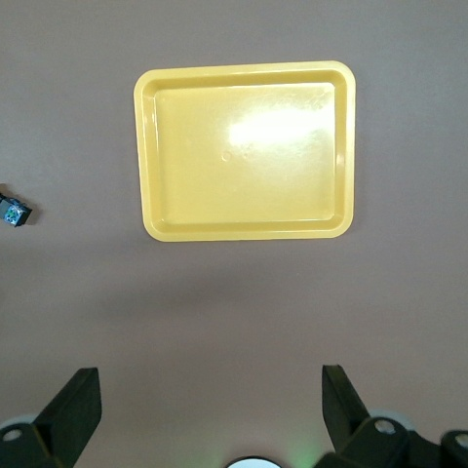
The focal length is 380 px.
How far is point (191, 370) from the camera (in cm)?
67.8
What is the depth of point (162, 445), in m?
0.709
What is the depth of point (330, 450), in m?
0.687
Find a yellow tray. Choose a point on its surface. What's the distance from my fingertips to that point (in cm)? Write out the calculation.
Where the fingertips would meet: at (211, 372), depth: about 16.4 cm
Yellow tray: at (246, 145), depth: about 60.2 cm
Forward = object depth - fingertip depth = 60.2 - 16.4 = 43.8 cm
Right of the fingertips: about 2.7 cm
Down from the fingertips: about -20.3 cm
Total distance = sqrt(forward^2 + right^2 + down^2) = sqrt(43.8^2 + 2.7^2 + (-20.3)^2) = 48.4 cm
